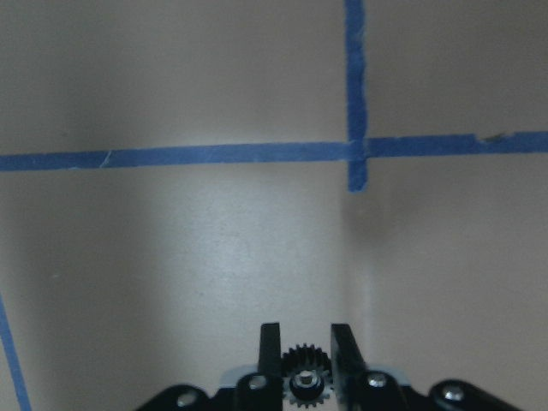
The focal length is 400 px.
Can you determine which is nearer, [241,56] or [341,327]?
[341,327]

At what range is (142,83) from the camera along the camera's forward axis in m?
0.210

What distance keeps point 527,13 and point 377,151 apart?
0.281ft

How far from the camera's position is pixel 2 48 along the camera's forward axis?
218 millimetres

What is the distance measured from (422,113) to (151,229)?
15.9cm

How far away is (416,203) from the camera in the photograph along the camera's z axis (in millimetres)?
201

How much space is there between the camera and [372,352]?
0.748 feet

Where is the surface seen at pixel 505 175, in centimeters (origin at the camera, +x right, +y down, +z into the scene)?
(11.0, -1.4, 19.0)

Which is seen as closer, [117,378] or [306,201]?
[306,201]

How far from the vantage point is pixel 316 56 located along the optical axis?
191mm

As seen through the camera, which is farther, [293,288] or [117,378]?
[117,378]

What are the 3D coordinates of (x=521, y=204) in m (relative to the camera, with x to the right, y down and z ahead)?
(0.119, -0.001, 0.192)

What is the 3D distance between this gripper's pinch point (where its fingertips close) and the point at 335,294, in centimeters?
6.6

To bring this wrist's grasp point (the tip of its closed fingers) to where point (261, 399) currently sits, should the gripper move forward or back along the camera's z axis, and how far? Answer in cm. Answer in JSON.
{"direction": "back", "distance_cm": 5.4}

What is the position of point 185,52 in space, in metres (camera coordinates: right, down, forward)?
(-0.046, -0.077, 0.201)

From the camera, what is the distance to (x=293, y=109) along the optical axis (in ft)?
0.654

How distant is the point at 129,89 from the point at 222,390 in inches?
6.36

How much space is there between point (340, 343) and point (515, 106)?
135mm

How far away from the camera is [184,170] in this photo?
0.717 ft

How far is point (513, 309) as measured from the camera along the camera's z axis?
20.7 cm

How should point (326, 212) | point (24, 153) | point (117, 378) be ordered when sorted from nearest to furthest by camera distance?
point (326, 212)
point (24, 153)
point (117, 378)

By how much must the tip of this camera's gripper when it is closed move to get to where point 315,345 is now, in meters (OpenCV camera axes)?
(0.012, 0.024, 0.073)

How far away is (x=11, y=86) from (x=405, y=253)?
0.237 m

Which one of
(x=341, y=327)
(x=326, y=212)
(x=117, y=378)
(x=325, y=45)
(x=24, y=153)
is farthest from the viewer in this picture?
(x=117, y=378)

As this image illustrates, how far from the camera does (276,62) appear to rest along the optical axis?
19.5cm

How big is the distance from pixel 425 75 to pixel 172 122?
0.422ft

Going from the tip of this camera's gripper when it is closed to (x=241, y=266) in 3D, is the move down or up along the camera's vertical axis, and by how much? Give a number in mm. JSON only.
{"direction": "up", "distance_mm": 23}
